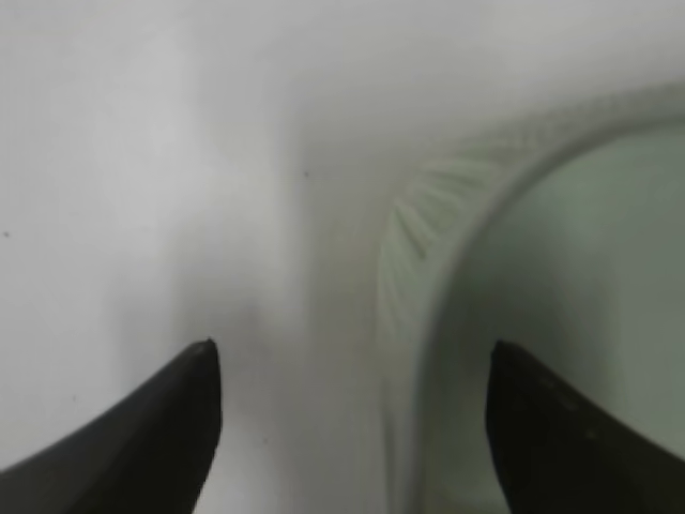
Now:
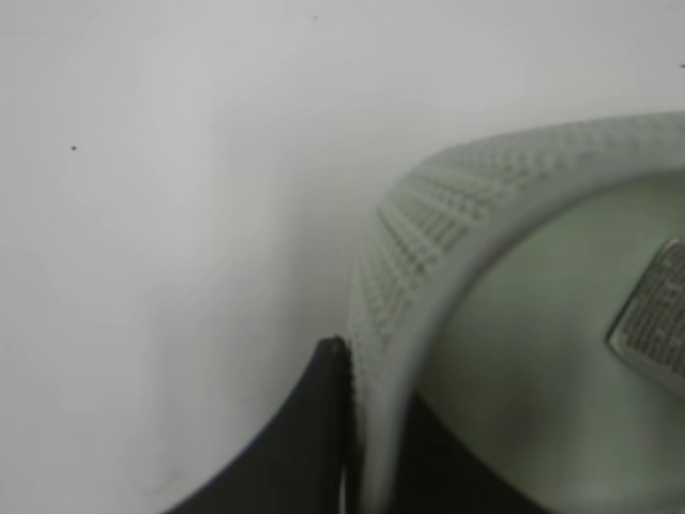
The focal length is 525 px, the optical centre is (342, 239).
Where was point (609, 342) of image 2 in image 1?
out of view
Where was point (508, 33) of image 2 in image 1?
out of view
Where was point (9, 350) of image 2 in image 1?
out of view
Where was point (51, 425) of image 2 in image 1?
out of view
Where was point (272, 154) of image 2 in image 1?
out of view
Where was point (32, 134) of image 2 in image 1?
out of view
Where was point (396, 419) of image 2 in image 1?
on the gripper
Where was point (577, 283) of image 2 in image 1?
out of view
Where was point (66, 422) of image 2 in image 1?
out of view
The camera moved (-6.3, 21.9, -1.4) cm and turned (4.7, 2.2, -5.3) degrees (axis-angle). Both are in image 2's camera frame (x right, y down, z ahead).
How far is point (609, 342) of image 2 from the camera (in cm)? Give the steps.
In image 1: out of view, so can't triangulate
Depth ≈ 18.3 cm
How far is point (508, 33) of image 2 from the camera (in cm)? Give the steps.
In image 1: out of view, so can't triangulate
Depth ≈ 21.5 cm
